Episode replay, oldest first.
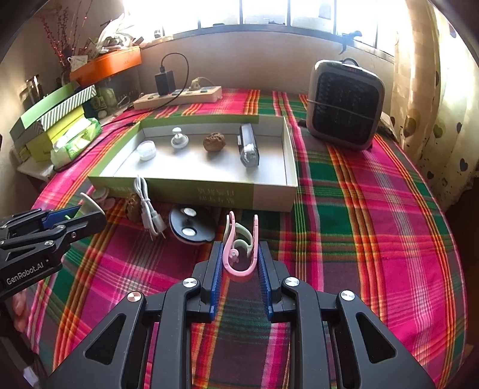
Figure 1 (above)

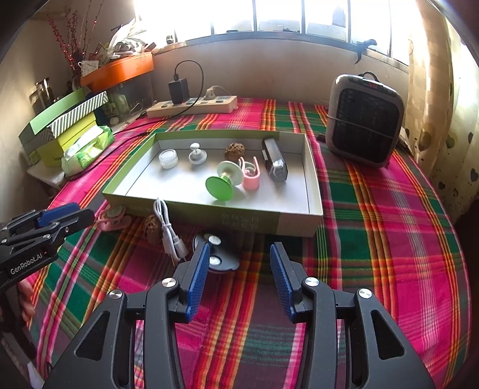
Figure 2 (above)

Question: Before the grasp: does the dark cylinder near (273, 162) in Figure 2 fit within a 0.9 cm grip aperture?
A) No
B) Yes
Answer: A) No

